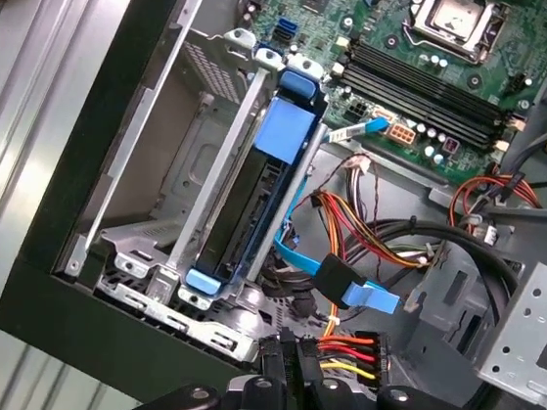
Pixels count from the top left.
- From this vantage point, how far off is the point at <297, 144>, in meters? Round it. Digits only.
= 0.19
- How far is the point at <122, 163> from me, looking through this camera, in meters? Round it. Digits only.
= 0.18
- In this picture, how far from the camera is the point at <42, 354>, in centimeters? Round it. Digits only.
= 35
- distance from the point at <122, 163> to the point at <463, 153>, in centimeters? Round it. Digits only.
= 27
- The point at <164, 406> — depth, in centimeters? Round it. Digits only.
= 10
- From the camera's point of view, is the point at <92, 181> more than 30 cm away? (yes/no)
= No
